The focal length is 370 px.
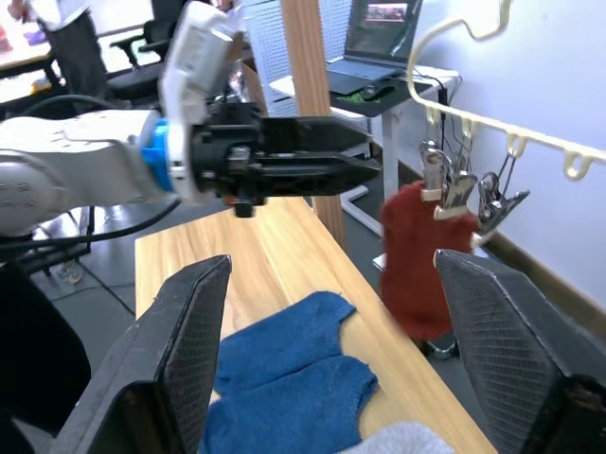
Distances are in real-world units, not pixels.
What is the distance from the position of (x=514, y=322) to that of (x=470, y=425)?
31.6cm

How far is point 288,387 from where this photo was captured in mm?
365

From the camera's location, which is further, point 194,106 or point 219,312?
point 194,106

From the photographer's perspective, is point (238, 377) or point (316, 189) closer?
point (316, 189)

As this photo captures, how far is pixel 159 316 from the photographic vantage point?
7.0 centimetres

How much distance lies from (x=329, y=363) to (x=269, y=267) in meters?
0.19

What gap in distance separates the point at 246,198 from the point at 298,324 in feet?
0.75

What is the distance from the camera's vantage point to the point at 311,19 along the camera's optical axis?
466 mm

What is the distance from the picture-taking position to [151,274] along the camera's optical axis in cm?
55.0

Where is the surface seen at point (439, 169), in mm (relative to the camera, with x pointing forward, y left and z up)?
(269, -97, 38)

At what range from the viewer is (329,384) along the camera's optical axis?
36.0 centimetres

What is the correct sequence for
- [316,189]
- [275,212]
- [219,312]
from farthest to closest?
1. [275,212]
2. [316,189]
3. [219,312]

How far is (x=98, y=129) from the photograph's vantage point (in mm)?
238

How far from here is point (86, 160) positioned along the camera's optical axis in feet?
0.75

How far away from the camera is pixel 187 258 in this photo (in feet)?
1.86

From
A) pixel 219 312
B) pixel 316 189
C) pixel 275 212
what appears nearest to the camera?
pixel 219 312

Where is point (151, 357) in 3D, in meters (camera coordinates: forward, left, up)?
(0.061, 0.026, -0.023)

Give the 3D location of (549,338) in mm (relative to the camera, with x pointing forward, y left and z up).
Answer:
(63, -41, -20)

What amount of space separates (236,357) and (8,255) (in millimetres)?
230

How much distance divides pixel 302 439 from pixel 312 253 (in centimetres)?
25.9

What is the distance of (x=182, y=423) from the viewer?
6.7 cm

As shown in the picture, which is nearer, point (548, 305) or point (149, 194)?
point (548, 305)

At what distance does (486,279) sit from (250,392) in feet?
1.11
